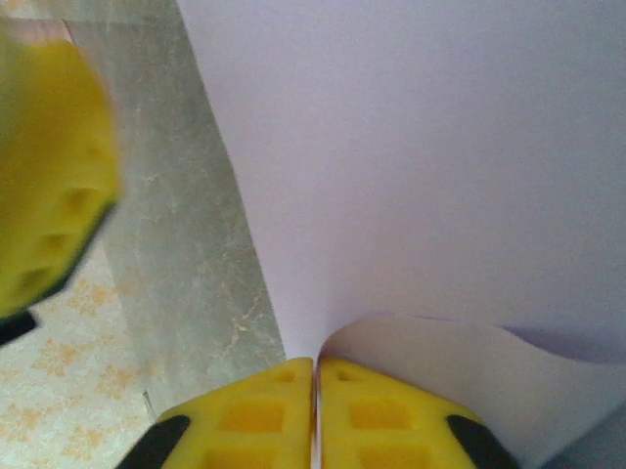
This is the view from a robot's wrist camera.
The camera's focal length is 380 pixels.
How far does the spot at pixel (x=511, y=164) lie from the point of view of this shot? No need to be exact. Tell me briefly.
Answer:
The depth is 2 inches.
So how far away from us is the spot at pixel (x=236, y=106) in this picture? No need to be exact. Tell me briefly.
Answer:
Looks like 4 inches.
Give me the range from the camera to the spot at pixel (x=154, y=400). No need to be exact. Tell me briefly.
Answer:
Estimated at 19 inches.
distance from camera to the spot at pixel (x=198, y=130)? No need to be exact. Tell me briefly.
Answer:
Maybe 5 inches.
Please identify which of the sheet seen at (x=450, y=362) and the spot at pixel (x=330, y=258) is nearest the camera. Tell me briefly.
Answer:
Going with the sheet seen at (x=450, y=362).
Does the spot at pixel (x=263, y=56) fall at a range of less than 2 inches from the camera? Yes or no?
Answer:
No.
